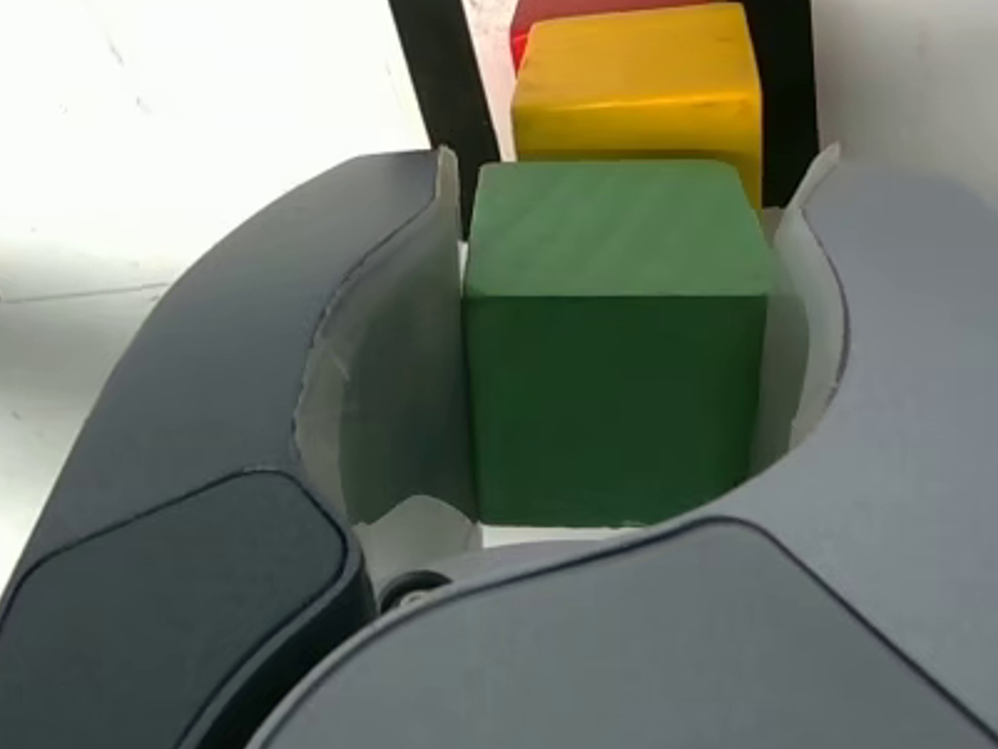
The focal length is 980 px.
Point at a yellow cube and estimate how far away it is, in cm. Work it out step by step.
Location: (618, 85)
Opposite edges: (513, 105), (760, 105)
Apparent span = 760 − 513 = 247 px
True span ≈ 3.9 cm
Depth = focal length × true span / apparent span = 980 × 3.9 / 247 = 15.5 cm
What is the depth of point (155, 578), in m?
0.068
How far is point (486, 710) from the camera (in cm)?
5.4
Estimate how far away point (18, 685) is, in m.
0.063
